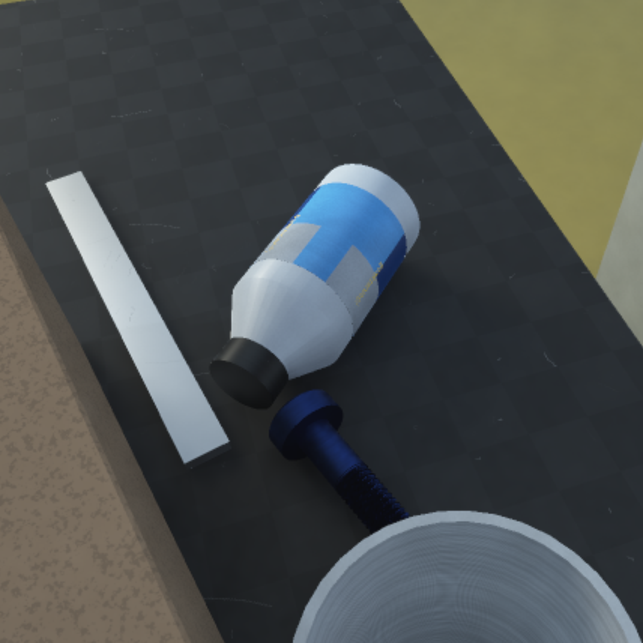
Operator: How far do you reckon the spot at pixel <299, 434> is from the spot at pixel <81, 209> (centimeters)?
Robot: 19.8
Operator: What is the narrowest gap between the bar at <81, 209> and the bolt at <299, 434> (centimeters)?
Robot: 1.9
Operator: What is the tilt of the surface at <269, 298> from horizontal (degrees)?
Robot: 31
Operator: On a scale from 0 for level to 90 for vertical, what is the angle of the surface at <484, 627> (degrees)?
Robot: 82
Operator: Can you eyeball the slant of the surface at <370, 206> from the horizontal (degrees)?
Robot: 25
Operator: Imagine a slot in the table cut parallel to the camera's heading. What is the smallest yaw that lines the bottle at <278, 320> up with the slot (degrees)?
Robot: 34
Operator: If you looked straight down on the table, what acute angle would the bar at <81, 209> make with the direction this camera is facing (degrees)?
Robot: 24
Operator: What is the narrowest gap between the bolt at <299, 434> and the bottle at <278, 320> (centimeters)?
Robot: 0.6
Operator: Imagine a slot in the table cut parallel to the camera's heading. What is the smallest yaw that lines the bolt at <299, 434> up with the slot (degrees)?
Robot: 31
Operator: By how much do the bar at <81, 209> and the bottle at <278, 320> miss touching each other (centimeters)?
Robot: 1.2
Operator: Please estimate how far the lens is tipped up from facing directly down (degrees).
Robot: 40
